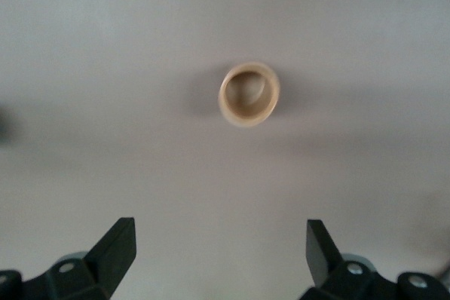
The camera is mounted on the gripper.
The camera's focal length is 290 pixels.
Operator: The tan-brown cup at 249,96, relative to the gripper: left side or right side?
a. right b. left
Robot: a
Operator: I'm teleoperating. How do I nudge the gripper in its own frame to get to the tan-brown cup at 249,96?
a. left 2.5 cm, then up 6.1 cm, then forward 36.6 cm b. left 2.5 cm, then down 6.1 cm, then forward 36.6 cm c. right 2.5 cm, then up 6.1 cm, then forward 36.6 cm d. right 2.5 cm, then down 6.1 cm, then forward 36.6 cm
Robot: c
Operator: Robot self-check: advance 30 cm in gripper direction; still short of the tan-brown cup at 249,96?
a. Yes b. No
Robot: a
